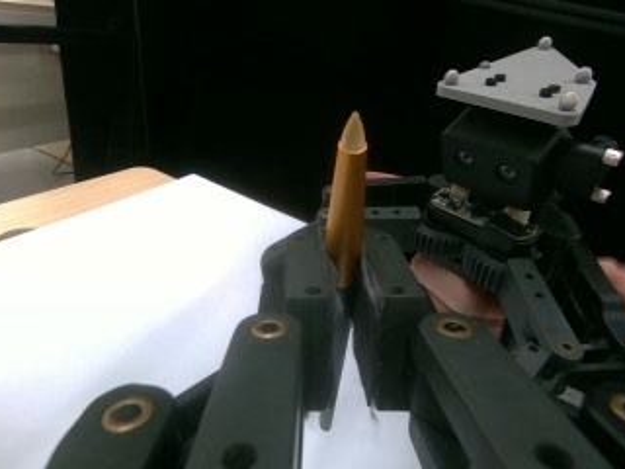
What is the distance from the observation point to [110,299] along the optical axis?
364 mm

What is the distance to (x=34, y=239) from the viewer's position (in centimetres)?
41.1

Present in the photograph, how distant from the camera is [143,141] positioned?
1.456 metres

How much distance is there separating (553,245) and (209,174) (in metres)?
1.261

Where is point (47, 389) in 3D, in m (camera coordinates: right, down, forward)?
(-0.178, 0.104, 0.276)

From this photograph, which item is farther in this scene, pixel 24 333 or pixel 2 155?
pixel 2 155

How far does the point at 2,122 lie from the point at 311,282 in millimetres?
1788

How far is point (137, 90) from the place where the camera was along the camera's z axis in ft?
4.472

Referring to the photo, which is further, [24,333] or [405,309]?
[24,333]

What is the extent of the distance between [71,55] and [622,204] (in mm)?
1419

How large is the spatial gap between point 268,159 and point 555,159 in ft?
3.499

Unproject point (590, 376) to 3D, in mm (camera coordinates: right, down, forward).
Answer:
(89, 46, 138)

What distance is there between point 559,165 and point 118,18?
1.404m

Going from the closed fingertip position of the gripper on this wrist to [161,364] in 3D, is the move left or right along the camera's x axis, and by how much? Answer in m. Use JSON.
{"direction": "left", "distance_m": 0.121}

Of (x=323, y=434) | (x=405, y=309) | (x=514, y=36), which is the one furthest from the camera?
(x=514, y=36)

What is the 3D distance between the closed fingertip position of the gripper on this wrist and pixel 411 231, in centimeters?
9.4

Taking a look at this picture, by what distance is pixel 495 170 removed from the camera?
179 mm

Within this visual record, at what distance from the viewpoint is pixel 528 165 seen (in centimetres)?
16.6

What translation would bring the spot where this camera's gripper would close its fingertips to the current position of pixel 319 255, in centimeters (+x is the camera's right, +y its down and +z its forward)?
(-0.4, -0.3, -2.0)

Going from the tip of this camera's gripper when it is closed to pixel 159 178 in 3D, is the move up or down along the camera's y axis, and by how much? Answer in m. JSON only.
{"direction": "up", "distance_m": 0.092}

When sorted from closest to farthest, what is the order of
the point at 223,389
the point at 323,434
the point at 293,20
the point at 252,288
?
the point at 223,389 → the point at 323,434 → the point at 252,288 → the point at 293,20

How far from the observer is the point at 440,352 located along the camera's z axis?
0.214 feet

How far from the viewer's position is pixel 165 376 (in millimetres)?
308

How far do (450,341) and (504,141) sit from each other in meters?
0.130

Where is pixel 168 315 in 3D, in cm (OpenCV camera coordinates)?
(-12.5, 7.0, 36.3)

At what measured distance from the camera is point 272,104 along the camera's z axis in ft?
3.705

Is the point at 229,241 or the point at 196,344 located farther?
the point at 229,241
